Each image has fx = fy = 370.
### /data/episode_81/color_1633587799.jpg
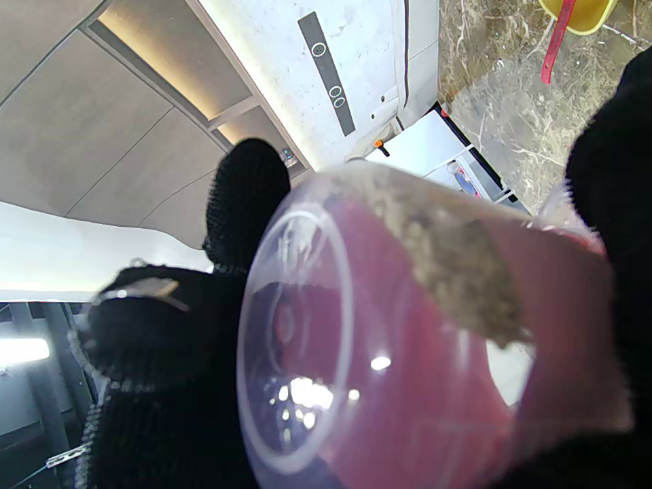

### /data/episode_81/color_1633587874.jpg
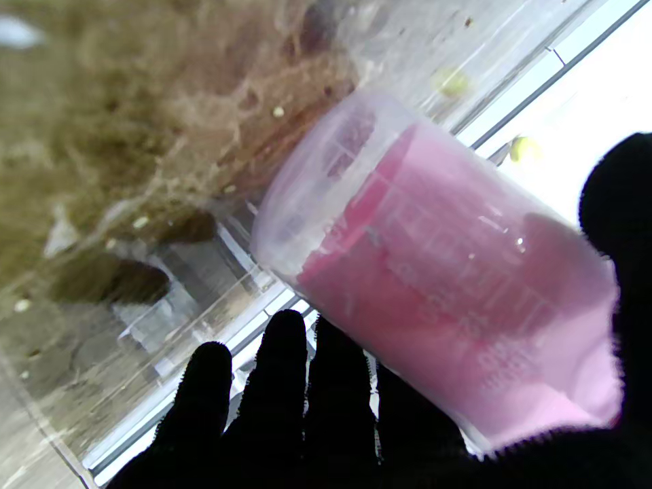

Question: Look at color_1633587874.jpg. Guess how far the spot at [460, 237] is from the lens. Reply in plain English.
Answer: By my estimate, the spot at [460, 237] is 8.3 cm from the camera.

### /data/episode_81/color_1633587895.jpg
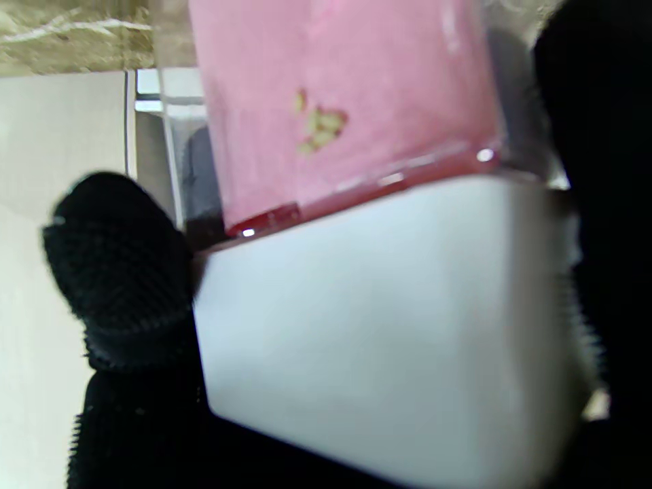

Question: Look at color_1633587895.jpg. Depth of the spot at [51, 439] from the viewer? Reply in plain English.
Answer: Measured from the camera, the spot at [51, 439] is 43.3 cm away.

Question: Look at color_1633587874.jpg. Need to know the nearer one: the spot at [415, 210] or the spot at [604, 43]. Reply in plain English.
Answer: Looking at the spot at [415, 210] and the spot at [604, 43], what sits nearer the lens is the spot at [415, 210].

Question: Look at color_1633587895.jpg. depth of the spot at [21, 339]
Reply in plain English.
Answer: The spot at [21, 339] sits 43.2 cm from the camera.

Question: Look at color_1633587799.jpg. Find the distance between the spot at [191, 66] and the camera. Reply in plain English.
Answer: The camera sees the spot at [191, 66] at a depth of 75.5 cm.

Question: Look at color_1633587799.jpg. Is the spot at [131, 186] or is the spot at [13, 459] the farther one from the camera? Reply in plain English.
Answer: From the camera's viewpoint, the farther of the spot at [131, 186] and the spot at [13, 459] is the spot at [13, 459].

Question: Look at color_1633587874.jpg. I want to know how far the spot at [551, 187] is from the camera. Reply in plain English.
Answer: The estimated depth of the spot at [551, 187] from the camera is 46.4 cm.

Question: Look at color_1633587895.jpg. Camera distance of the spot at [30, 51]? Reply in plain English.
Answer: Measured from the camera, the spot at [30, 51] is 30.5 cm away.

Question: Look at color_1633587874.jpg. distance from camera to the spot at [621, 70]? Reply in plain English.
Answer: The range from the camera to the spot at [621, 70] is 46.9 cm.

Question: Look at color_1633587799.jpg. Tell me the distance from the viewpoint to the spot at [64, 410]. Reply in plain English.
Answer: The distance from the camera to the spot at [64, 410] is 285.8 cm.

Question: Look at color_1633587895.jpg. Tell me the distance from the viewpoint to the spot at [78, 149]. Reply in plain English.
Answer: The estimated depth of the spot at [78, 149] from the camera is 42.4 cm.

